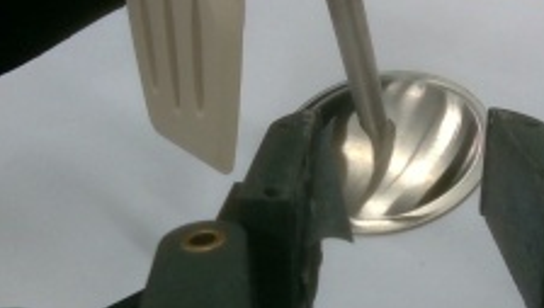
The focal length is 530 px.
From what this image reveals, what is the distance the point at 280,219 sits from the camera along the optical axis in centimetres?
7.5

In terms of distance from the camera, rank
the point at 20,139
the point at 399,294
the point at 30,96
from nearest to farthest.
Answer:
the point at 399,294, the point at 20,139, the point at 30,96

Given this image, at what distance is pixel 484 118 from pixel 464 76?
0.051m

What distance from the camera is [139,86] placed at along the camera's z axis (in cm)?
48.3

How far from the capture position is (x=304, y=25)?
18.99 inches

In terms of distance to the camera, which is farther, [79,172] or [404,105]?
[79,172]

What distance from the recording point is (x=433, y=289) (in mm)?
266

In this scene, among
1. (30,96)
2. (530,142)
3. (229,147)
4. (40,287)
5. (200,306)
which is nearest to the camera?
(200,306)

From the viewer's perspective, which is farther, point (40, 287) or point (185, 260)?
point (40, 287)

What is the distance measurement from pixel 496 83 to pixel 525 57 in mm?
38

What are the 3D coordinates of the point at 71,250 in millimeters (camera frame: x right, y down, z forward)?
(-125, 61, 366)

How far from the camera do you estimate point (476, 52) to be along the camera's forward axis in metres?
0.385

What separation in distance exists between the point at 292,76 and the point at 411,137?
0.132m

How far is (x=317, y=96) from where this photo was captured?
15.93 inches

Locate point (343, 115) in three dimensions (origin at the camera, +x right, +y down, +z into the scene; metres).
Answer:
(0.051, -0.027, 0.365)

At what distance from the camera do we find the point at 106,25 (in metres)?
0.588

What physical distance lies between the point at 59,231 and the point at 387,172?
22.3 cm

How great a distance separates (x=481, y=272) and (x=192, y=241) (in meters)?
0.230

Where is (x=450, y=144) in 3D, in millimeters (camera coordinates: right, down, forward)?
(113, -6, 322)

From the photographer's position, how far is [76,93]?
503 millimetres

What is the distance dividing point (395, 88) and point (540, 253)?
1.001 feet

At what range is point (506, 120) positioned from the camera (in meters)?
0.089
